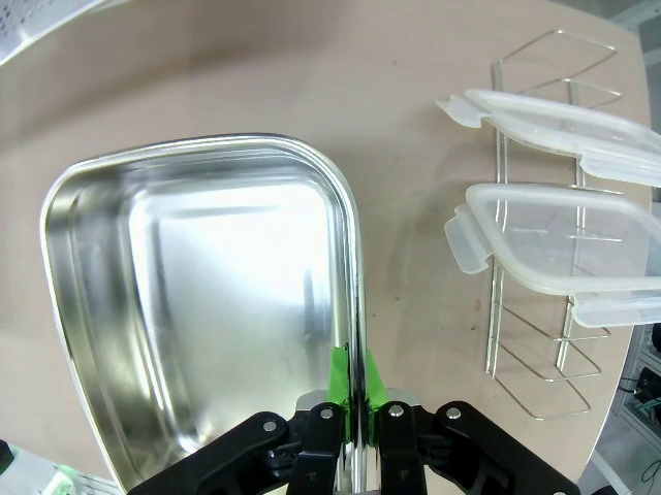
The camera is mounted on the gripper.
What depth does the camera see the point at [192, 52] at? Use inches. 11.6 inches.
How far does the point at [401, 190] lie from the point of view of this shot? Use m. 0.314 meters.
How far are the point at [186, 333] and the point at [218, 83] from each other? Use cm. 22.0 centimeters.
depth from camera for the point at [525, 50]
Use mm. 283 millimeters.
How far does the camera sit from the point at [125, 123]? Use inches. 12.1 inches.
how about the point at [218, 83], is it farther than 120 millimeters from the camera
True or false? True.
